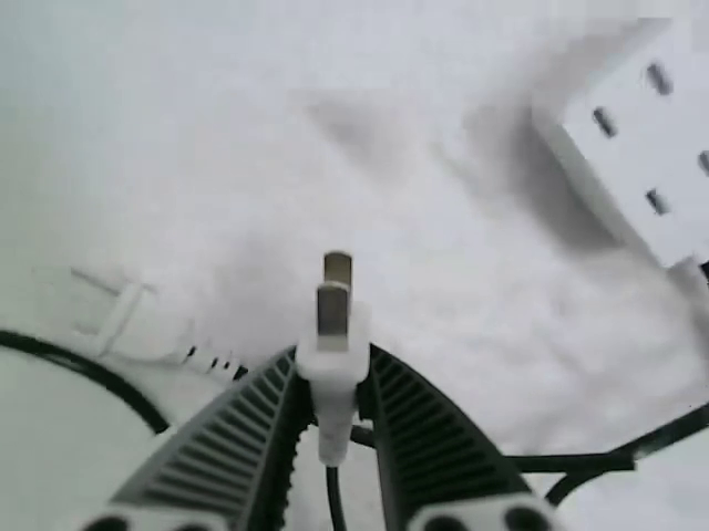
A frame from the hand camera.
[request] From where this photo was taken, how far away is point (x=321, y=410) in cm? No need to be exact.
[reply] approx. 12cm
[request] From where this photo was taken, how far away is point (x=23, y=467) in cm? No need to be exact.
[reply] approx. 17cm
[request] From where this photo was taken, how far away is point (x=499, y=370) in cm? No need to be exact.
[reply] approx. 16cm
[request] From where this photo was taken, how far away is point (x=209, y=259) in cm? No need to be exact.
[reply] approx. 15cm
